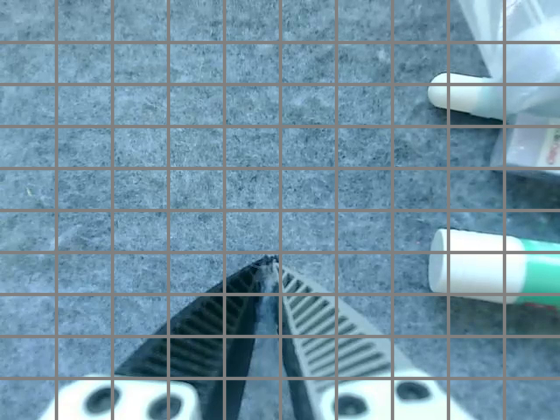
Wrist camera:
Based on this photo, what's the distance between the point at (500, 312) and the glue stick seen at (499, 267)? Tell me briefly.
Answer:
~0.024 m
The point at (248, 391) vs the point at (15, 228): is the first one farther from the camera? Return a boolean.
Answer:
false
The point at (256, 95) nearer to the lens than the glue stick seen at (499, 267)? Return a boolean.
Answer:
false
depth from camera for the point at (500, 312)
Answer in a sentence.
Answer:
Its depth is about 0.123 m.
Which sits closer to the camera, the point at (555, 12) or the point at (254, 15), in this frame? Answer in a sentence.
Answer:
The closer one is the point at (555, 12).
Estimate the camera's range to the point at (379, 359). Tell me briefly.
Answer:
Looks like 0.082 m.
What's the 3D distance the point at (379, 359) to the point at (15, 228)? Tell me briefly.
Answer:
Around 0.145 m.
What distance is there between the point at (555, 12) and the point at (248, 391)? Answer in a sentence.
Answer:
It's about 0.139 m.
